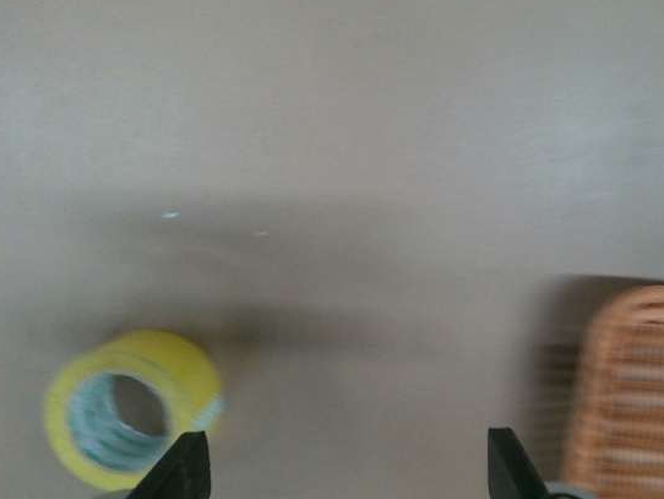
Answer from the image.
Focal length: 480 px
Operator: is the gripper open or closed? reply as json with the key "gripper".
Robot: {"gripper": "open"}
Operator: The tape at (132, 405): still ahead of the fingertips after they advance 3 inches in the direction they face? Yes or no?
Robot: yes
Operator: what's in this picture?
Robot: a slightly blurry view of a roll of yellow tape and part of a brown woven item on a plain greyish surface, with two dark gripper fingertips at the bottom edge.
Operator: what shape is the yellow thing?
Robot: it's a ring-shaped roll with a round hole through the middle.
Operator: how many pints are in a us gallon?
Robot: 8 pints
